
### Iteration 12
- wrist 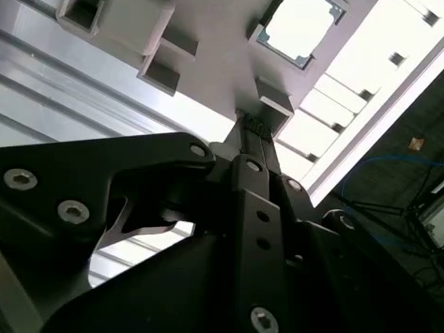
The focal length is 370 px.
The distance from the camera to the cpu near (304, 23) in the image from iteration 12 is 11.4 in.
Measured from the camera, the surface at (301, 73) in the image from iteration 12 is 12.8 in away.

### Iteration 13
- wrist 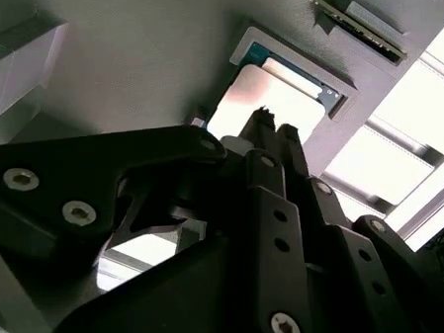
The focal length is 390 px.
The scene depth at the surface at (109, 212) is 3.0 in.

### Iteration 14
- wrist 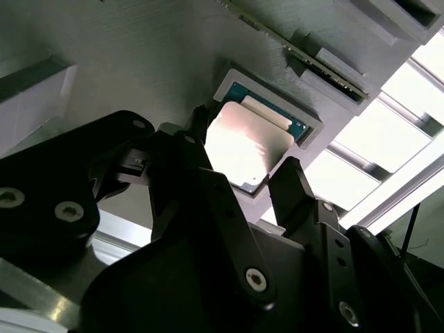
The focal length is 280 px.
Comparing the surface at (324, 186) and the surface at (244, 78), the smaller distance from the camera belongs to the surface at (244, 78).
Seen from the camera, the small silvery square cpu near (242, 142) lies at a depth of 5.8 in.
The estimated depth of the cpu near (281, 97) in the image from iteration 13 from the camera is 6.7 in.
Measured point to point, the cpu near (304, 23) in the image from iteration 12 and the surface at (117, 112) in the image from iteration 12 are 7.3 in apart.
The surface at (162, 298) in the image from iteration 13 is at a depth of 2.7 in.
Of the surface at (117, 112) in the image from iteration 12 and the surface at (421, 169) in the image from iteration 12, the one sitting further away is the surface at (421, 169) in the image from iteration 12.
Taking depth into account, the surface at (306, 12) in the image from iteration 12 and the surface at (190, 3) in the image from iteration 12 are 3.6 in apart.
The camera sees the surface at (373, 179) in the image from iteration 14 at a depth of 7.3 in.
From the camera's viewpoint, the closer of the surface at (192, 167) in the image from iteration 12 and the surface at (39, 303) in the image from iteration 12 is the surface at (39, 303) in the image from iteration 12.
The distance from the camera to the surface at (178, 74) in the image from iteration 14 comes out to 5.5 in.
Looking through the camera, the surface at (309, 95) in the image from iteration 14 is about 5.7 in away.
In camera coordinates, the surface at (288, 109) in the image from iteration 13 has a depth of 6.8 in.
